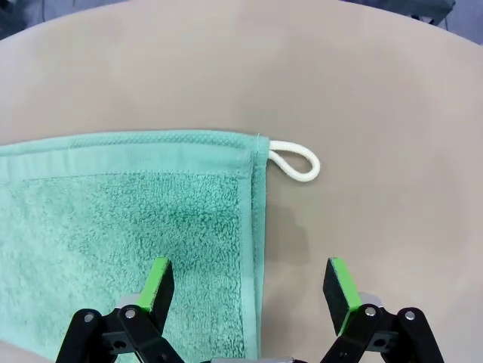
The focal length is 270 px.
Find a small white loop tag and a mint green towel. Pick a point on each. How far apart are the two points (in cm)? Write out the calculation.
Small white loop tag: pixel (275, 145), depth ≈ 15.0 cm
Mint green towel: pixel (96, 204), depth ≈ 15.5 cm
Difference in the image plane ≈ 11.6 cm
Depth difference = 15.5 - 15.0 = 0.5 cm
Distance = sqrt(difference in the image plane^2 + depth difference^2) = sqrt(11.6^2 + 0.5^2) = 11.6 cm
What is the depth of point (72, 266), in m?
0.161
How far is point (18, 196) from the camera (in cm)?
15.5
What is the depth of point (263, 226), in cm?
15.5
